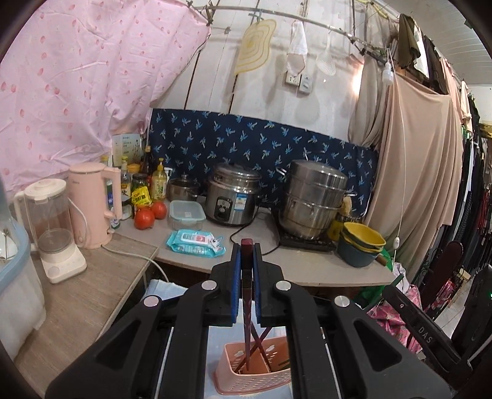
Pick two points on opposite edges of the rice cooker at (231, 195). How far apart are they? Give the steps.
Physical size ≈ 22.6 cm
Edge pixels: (207, 191), (256, 199)
Size in pixels = √((256 - 207)² + (199 - 191)²) = 50 px
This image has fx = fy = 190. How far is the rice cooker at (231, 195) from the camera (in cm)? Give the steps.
Depth = focal length × physical size / size in pixels = 190 × 22.6 / 50 = 85.9 cm
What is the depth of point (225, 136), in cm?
100.7
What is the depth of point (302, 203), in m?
0.744
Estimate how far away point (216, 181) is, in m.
0.819
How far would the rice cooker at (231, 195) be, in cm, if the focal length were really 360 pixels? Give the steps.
Depth = focal length × physical size / size in pixels = 360 × 22.6 / 50 = 162.7 cm
